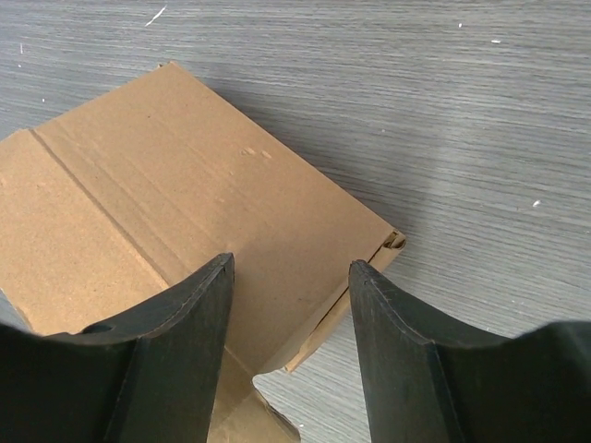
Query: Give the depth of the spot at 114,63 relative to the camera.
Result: The spot at 114,63 sits about 31.6 centimetres away.
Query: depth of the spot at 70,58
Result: It's roughly 34.0 centimetres from the lens.
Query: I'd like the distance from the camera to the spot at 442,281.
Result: Looks like 20.9 centimetres.
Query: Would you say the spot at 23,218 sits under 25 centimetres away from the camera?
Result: yes
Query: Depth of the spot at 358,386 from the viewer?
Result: Looks like 23.2 centimetres.
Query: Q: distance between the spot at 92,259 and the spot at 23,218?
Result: Around 4.2 centimetres.
